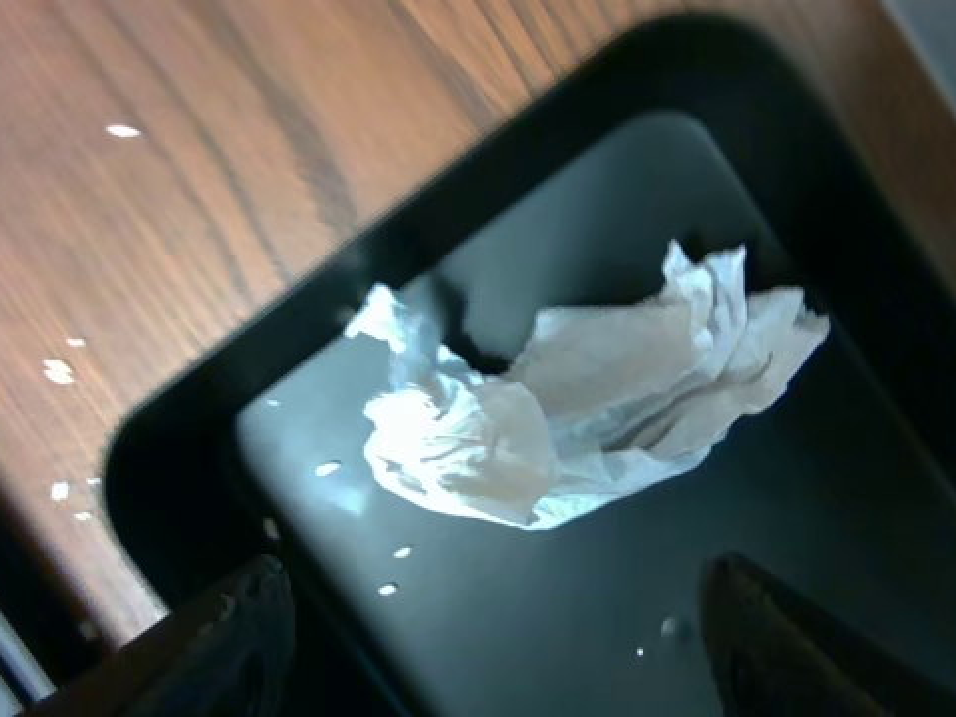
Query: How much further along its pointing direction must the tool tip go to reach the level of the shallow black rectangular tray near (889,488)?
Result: 7.0 centimeters
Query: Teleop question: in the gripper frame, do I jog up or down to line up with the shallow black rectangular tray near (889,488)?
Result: down
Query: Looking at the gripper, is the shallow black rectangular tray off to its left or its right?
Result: right
